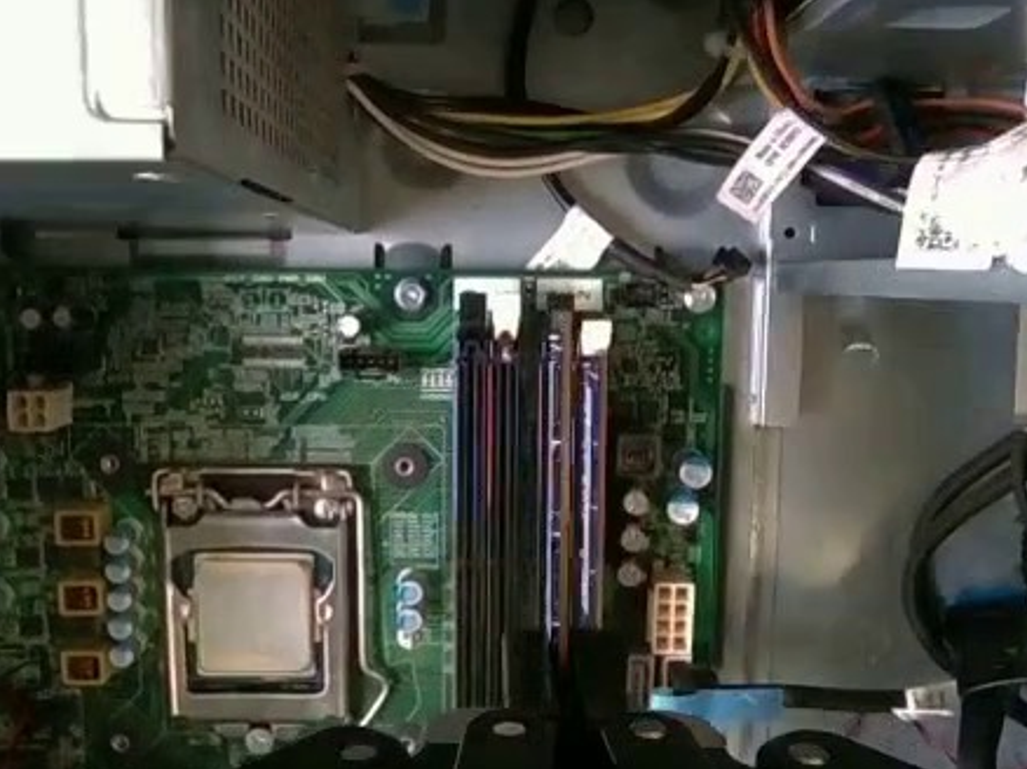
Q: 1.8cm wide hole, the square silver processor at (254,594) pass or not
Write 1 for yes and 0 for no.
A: 0
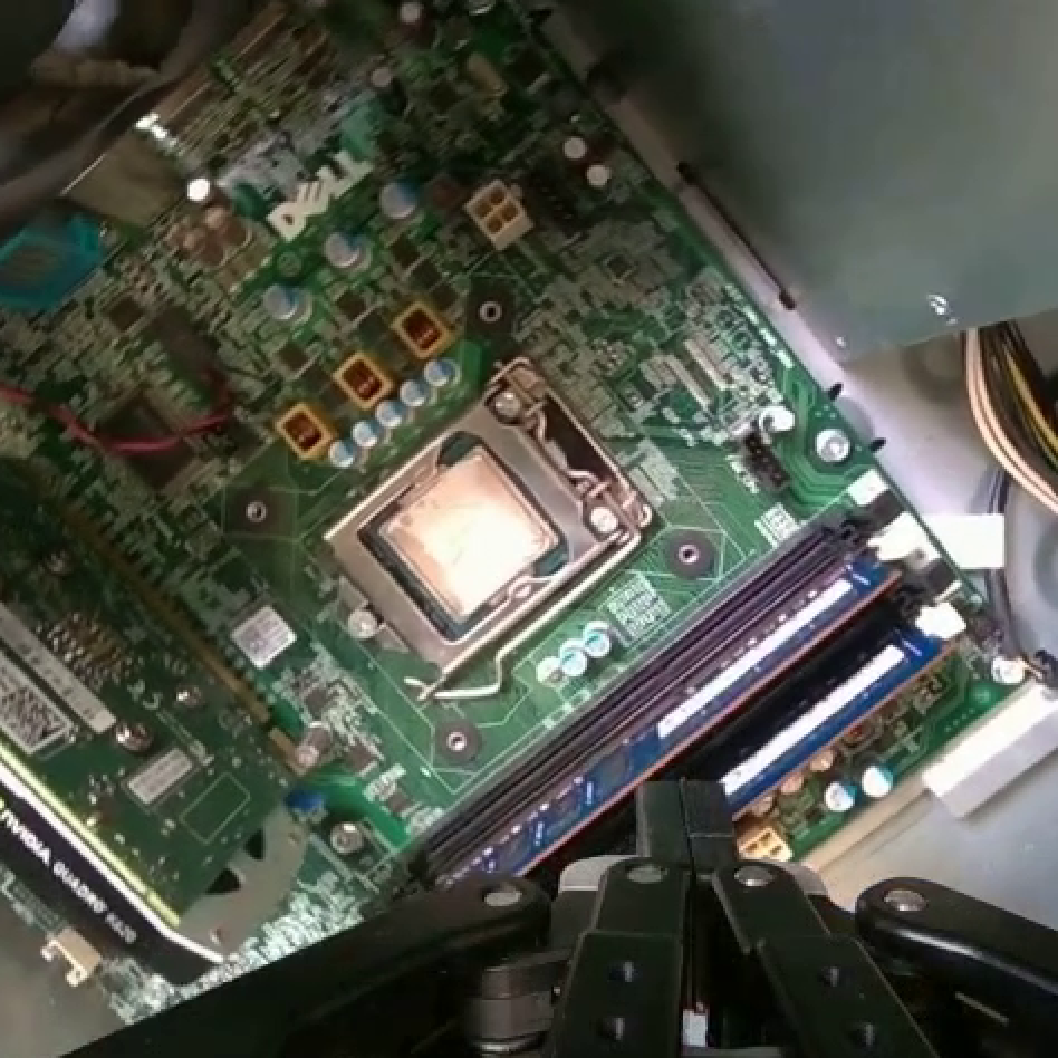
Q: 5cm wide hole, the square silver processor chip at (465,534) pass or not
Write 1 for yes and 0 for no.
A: 1
